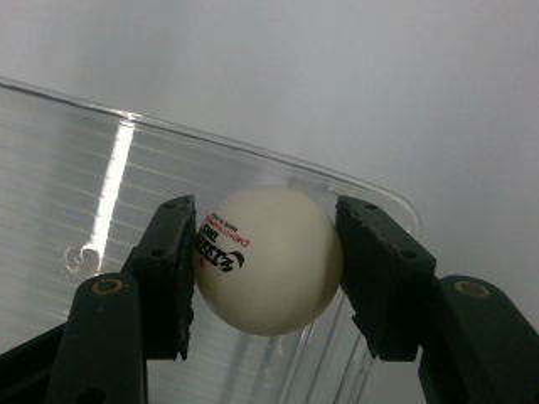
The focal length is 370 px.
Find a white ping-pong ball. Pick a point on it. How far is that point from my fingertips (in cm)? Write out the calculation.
Where the fingertips would meet: pixel (267, 223), depth: about 11.2 cm
White ping-pong ball: pixel (265, 260), depth: about 7.5 cm
Forward = object depth - fingertip depth = 7.5 - 11.2 = -3.7 cm
Right of the fingertips: about -0.4 cm
Down from the fingertips: about 0.5 cm
Total distance = sqrt(forward^2 + right^2 + down^2) = sqrt((-3.7)^2 + (-0.4)^2 + 0.5^2) = 3.8 cm
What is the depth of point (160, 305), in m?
0.07
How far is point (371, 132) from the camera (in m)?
0.18
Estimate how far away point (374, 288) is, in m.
0.07
